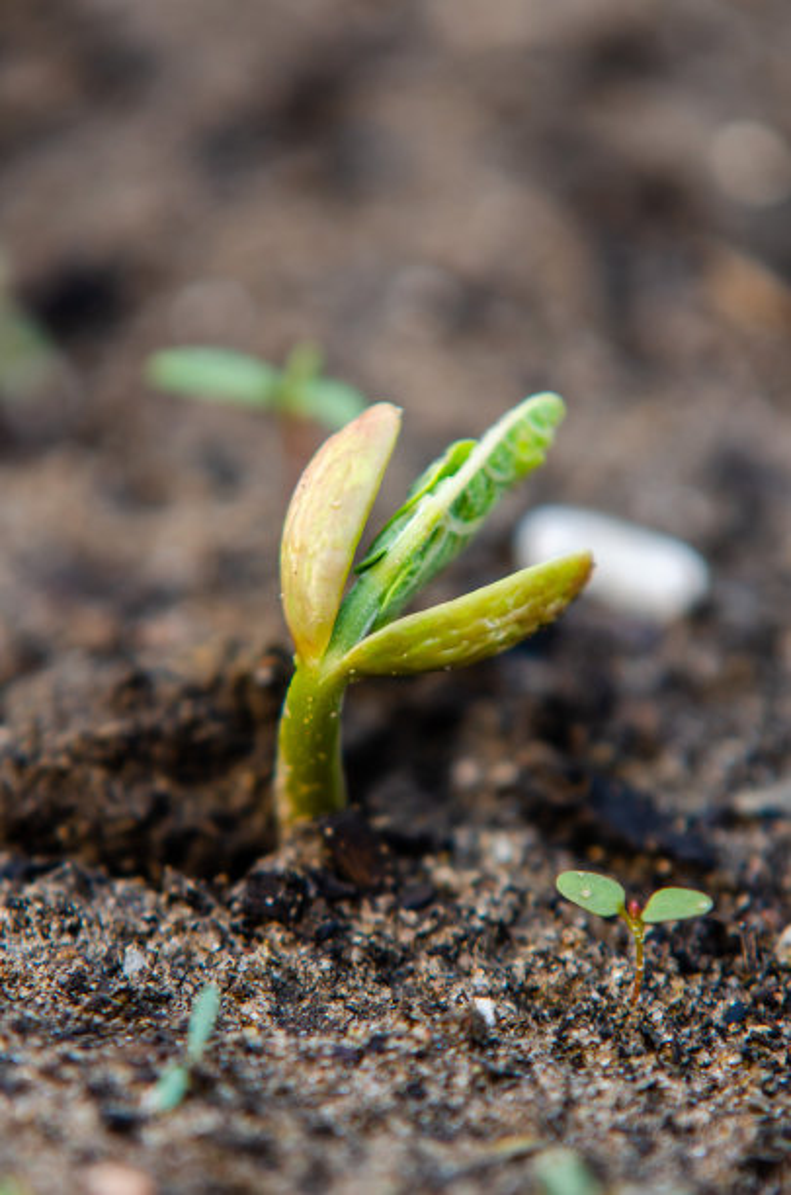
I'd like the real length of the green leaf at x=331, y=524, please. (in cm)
1.8 centimetres.
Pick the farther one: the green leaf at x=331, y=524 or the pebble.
Looks like the pebble.
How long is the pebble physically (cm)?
Maybe 2.0 centimetres.
